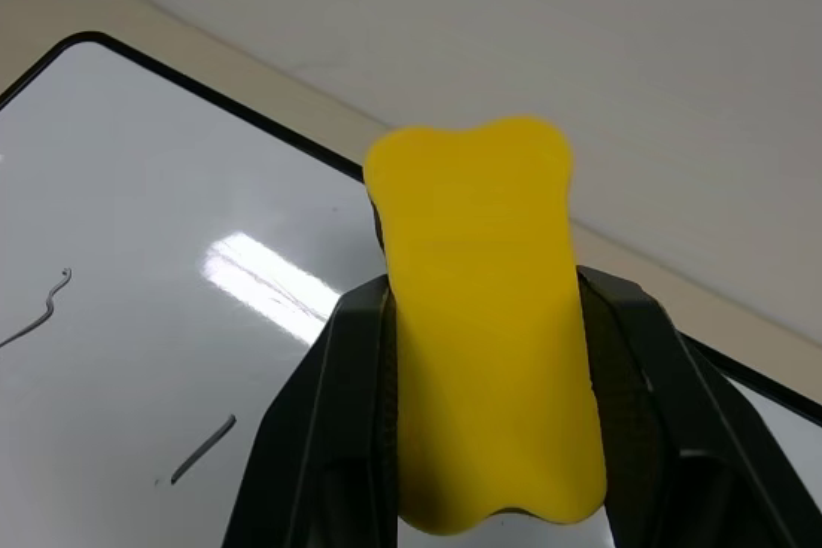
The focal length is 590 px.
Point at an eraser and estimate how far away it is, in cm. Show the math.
Location: (487, 331)
Edges: (464, 129), (505, 510)
Apparent size = sqrt((505 - 464)**2 + (510 - 129)**2) = 383 px
Physical size ~ 6.1 cm
Depth = focal length * physical size / apparent size = 590 * 6.1 / 383 = 9.4 cm
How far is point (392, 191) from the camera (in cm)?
9.9
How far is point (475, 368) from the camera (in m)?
0.087
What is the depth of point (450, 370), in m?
0.087
